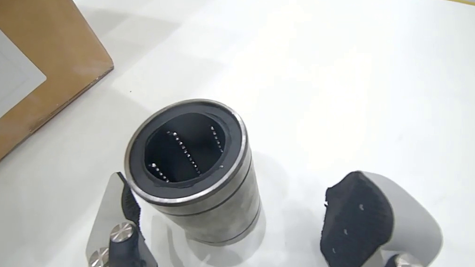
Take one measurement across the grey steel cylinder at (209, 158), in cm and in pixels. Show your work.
Physical size ≈ 5.1 cm
Opposite edges: (165, 215), (241, 119)
Apparent size = √((241 - 165)² + (215 - 119)²) = 122 px
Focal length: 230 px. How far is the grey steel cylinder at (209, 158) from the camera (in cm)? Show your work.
Depth = focal length · physical size / apparent size = 230 · 5.1 / 122 = 9.6 cm
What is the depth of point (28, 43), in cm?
20.0
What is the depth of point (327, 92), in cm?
18.7
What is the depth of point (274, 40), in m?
0.239
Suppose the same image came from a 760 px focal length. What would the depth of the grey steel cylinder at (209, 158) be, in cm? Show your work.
Depth = focal length · physical size / apparent size = 760 · 5.1 / 122 = 31.8 cm
